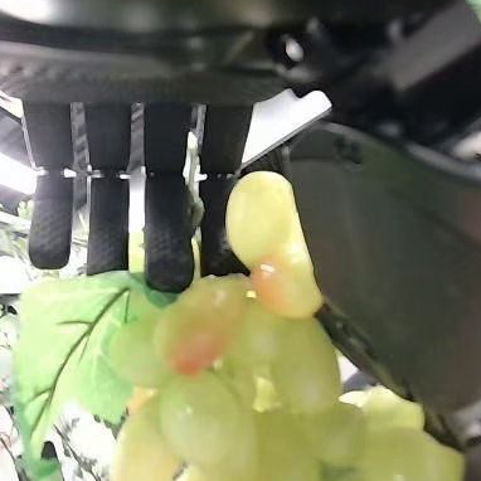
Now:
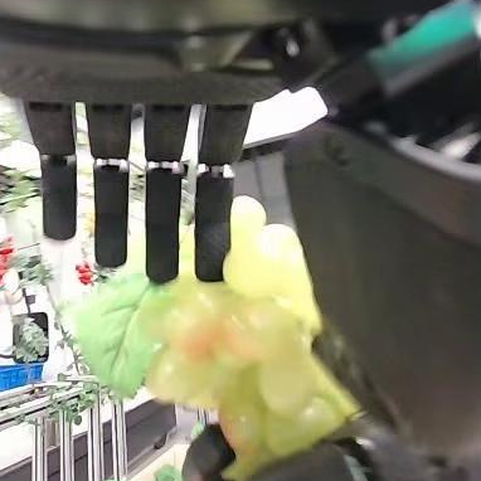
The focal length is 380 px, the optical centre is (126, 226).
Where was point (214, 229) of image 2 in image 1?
moved
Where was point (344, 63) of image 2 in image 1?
on the gripper
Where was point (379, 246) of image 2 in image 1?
on the gripper
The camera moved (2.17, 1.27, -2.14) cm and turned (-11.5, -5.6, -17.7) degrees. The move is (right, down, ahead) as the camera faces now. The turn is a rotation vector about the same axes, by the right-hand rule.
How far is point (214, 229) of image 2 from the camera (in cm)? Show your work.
In image 1: it moved, so can't triangulate
Depth by eye ~ 14.2 cm
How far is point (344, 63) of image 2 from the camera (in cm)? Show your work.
In image 1: it moves with the camera, so can't triangulate
Depth by eye ~ 5.4 cm
